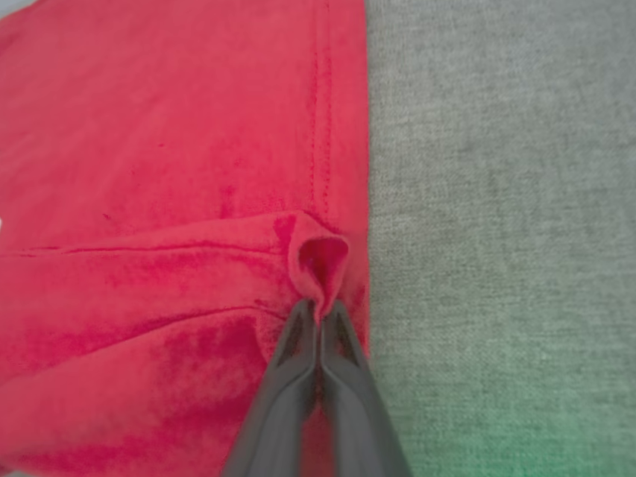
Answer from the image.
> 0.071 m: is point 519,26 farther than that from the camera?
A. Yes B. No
A
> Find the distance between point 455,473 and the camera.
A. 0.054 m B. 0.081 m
B
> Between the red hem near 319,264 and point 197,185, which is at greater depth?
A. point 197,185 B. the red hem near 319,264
A
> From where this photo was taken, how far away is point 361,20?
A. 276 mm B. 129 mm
B
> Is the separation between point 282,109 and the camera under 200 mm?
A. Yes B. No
A
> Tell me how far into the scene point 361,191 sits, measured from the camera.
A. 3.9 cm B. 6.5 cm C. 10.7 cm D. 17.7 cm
C
